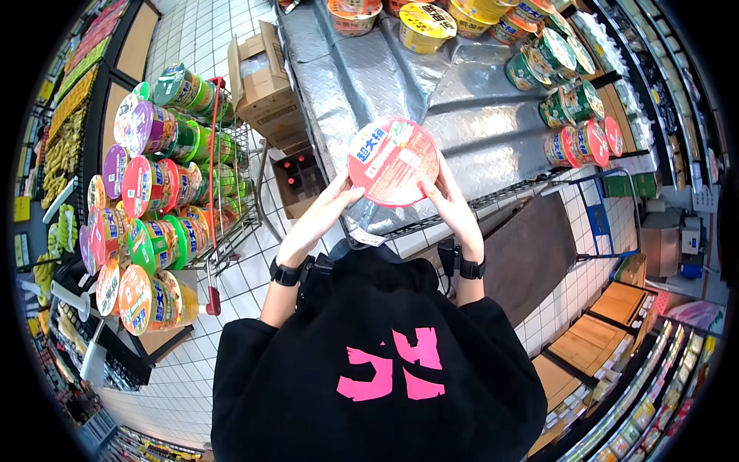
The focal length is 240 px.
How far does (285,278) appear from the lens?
1.070 ft

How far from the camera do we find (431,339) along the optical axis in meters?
0.264

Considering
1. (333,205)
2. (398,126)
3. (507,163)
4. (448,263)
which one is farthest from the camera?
(507,163)

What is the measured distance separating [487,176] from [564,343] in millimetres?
2136

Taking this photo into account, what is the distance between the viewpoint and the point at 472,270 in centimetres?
36.5

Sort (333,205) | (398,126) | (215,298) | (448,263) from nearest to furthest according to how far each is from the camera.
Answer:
(333,205), (398,126), (448,263), (215,298)

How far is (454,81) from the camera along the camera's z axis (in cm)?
52.1

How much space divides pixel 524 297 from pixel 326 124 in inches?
64.81

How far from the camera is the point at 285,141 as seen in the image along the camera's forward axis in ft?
3.590

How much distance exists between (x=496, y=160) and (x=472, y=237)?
421mm

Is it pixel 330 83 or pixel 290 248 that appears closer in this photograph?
pixel 290 248

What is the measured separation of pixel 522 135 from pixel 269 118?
89.4cm

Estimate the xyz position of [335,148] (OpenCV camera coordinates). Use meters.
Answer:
(-0.101, -0.202, 0.578)

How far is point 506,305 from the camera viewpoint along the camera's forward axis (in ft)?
4.635

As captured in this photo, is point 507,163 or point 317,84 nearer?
point 317,84

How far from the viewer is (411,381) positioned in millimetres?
201

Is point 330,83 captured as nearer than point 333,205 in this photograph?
No

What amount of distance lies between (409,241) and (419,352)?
131.4 cm

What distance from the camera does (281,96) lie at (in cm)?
66.0

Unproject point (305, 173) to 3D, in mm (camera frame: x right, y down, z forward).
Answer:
(-401, -308, 1300)

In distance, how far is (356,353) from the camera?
0.830 feet

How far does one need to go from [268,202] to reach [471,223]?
1404mm

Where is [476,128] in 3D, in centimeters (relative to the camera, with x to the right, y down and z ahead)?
(28.1, -27.4, 57.6)
